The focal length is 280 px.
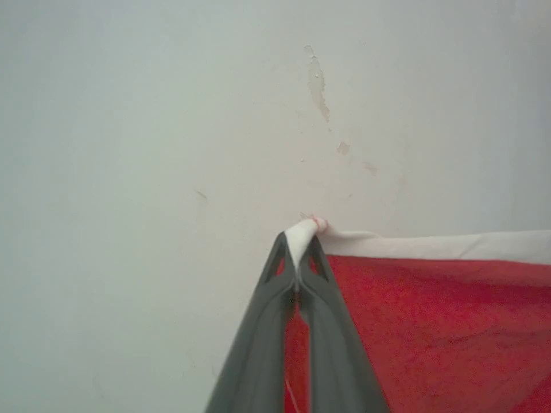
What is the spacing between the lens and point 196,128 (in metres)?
0.351

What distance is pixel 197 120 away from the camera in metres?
0.351

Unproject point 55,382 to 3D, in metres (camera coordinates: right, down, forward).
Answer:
(-0.231, 0.185, 0.314)

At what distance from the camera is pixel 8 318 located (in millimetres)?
300

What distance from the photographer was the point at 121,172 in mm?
336

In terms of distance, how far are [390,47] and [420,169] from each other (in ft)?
0.617

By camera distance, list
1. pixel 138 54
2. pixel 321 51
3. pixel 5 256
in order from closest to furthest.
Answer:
1. pixel 5 256
2. pixel 138 54
3. pixel 321 51

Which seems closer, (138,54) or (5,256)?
(5,256)

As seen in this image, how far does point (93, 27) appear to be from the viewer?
33.7 cm

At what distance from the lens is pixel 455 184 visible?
40.2 centimetres

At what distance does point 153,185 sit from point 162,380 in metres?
0.221

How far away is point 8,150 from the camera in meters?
0.317

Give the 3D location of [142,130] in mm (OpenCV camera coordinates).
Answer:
(-153, -88, 341)

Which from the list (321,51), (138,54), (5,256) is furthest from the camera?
(321,51)

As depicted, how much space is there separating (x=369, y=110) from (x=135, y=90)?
0.982ft

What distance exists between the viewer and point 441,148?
400mm

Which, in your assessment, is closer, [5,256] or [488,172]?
[5,256]

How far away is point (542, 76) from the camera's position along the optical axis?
0.421 meters

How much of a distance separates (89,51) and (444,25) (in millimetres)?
492

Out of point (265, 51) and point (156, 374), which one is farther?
point (265, 51)

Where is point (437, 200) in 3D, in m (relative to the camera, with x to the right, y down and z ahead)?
(0.241, -0.008, 0.398)

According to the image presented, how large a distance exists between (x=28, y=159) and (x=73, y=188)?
0.179 feet

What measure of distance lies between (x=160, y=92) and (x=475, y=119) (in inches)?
17.94
